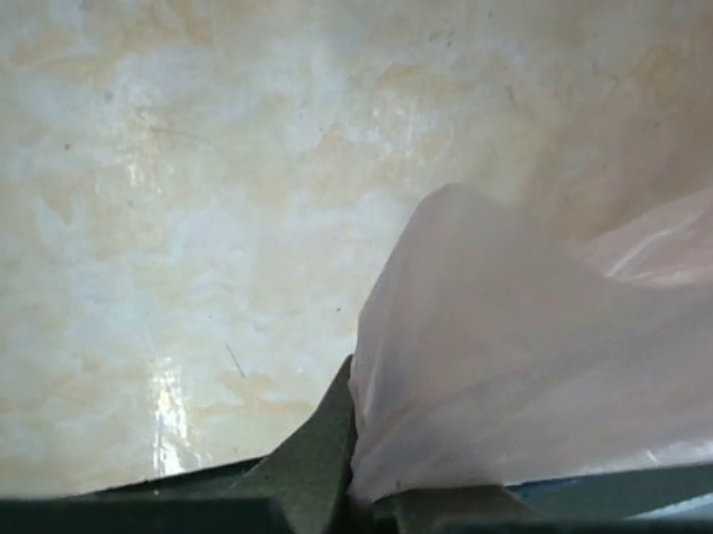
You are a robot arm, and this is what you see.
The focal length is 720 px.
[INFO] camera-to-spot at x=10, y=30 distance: 0.22 m.
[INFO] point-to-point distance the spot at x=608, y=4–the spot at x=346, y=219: 0.13 m.
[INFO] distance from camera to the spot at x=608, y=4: 0.28 m.
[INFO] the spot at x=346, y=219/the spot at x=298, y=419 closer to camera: The spot at x=346, y=219.
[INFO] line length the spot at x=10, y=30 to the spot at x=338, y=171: 0.12 m.
